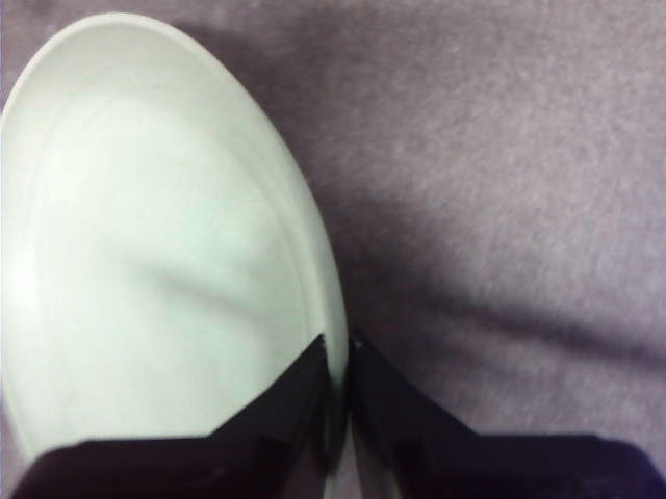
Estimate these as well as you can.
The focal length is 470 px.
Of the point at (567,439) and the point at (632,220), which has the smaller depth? The point at (567,439).
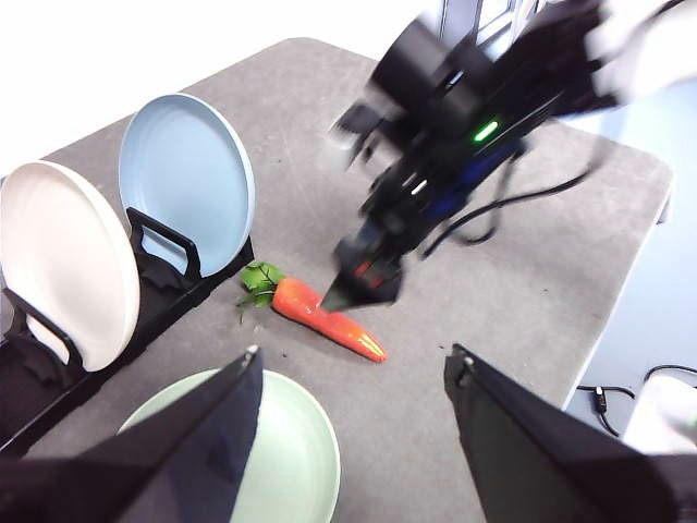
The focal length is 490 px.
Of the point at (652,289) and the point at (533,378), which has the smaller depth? The point at (533,378).
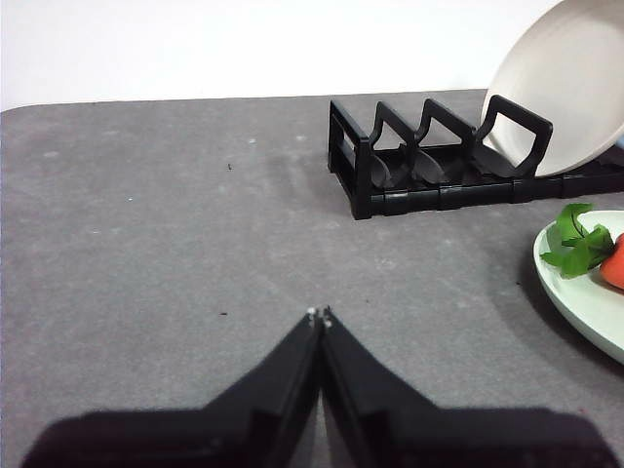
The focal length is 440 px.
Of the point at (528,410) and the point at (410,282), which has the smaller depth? The point at (528,410).
